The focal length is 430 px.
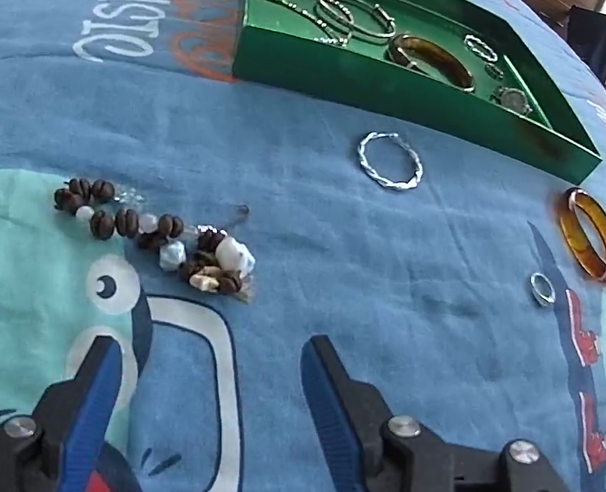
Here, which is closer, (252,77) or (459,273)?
(459,273)

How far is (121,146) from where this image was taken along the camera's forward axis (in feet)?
0.594

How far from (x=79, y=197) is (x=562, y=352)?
0.259m

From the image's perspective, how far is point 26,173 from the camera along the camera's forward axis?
157 mm

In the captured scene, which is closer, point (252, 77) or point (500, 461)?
point (500, 461)

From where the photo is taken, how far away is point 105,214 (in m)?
0.152

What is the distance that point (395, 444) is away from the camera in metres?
0.077

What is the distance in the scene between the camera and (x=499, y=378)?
185 mm

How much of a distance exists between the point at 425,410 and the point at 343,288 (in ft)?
0.210

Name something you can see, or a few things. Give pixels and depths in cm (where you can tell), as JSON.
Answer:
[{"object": "twisted silver bangle", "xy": [390, 159]}, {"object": "brown-and-white bead bracelet", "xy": [160, 236]}, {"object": "green tray", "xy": [386, 97], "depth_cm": 24.2}, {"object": "amber bangle", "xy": [592, 236]}, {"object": "small silver ring", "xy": [543, 288]}]

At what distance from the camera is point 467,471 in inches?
2.95

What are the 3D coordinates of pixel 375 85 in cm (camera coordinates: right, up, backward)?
(4.5, 9.1, -23.4)

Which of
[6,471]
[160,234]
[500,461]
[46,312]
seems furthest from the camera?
[160,234]

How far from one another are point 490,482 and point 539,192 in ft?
0.829

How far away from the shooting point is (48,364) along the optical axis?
0.419ft

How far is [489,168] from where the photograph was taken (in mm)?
261

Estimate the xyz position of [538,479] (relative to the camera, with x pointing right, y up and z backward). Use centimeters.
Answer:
(4.9, -4.5, -6.6)

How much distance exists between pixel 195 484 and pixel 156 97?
18.1cm
